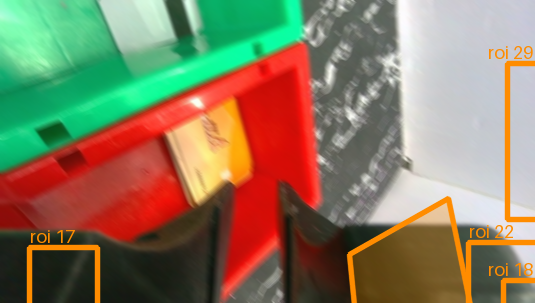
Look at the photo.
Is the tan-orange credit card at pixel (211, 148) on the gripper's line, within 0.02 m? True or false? False.
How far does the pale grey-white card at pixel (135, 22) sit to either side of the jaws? Left: 0.067 m.
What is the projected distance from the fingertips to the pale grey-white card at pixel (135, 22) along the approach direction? Approximately 0.076 m.
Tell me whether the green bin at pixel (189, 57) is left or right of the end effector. Left.
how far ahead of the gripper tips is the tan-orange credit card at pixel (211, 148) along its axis Approximately 0.052 m.
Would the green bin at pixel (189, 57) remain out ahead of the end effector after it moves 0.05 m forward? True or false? False.
